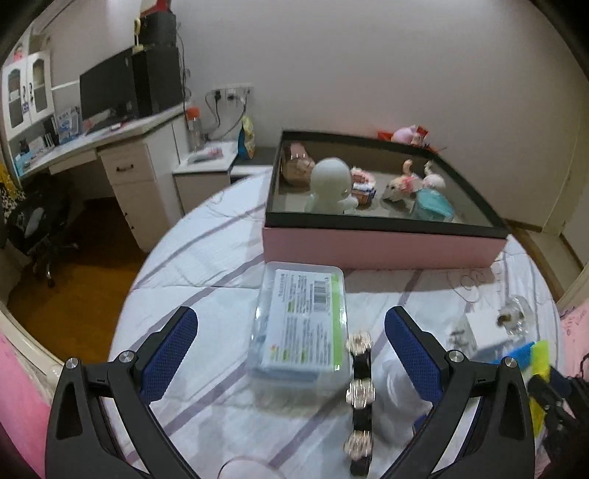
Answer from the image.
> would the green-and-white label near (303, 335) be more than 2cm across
Yes
